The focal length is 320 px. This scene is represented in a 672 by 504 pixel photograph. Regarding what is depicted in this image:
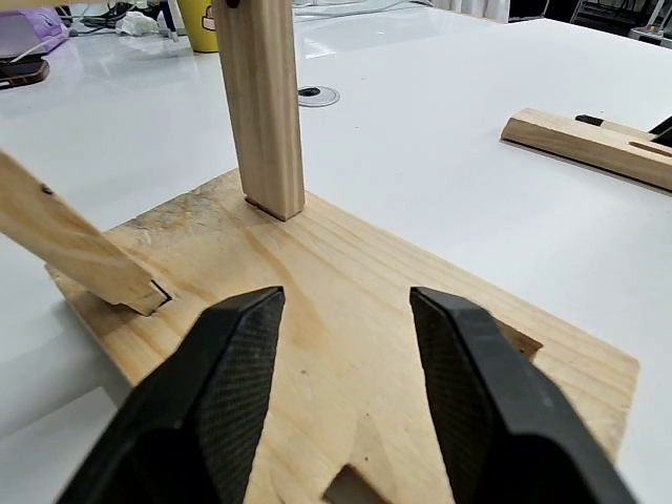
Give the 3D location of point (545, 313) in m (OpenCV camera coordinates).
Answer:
(0.097, 0.018, 0.153)

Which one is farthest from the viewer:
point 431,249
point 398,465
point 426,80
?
point 426,80

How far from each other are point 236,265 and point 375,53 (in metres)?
0.472

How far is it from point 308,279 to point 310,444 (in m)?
0.078

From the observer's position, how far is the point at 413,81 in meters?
0.402

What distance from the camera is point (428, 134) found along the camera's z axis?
0.305 metres

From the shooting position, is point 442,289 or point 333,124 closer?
point 442,289

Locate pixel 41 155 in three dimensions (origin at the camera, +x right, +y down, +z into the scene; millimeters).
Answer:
(-269, -107, 281)

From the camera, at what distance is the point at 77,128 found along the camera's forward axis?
318mm

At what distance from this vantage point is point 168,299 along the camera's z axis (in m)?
0.156

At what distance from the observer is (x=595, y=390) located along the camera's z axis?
12.7 centimetres

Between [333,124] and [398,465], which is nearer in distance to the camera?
[398,465]

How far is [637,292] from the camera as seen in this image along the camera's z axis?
0.582 feet

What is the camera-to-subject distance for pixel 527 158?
276 mm

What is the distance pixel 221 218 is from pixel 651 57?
2.350ft

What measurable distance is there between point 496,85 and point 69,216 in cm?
45.4

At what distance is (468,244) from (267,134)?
0.137m

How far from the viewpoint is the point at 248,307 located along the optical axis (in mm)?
76

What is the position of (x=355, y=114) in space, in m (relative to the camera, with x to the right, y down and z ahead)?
(0.013, -0.169, 0.335)

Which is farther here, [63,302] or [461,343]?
[63,302]

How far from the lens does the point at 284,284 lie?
163mm

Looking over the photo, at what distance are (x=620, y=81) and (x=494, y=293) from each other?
466mm

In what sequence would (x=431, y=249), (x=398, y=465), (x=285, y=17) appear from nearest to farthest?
(x=398, y=465) < (x=285, y=17) < (x=431, y=249)
